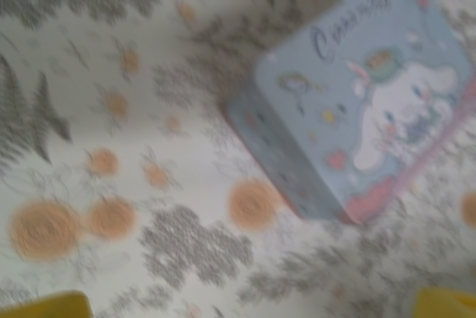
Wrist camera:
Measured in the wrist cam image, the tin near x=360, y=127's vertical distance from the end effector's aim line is 1.3 centimetres up.
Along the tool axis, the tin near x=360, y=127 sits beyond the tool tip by 14.0 centimetres.
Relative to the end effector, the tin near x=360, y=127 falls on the right.
